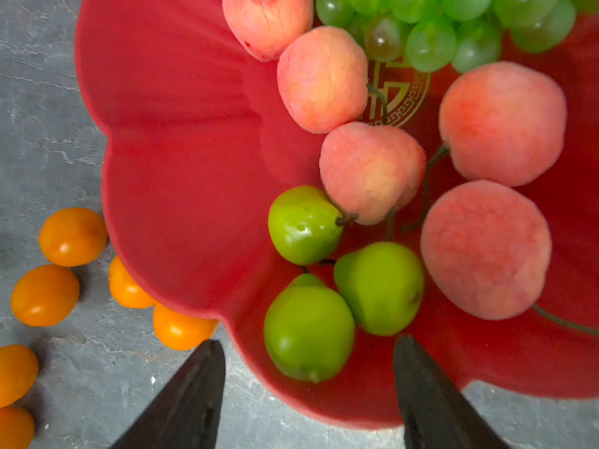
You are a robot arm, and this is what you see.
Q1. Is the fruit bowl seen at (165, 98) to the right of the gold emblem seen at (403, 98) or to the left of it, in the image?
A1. Left.

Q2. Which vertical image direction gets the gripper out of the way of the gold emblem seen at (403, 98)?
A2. Down.

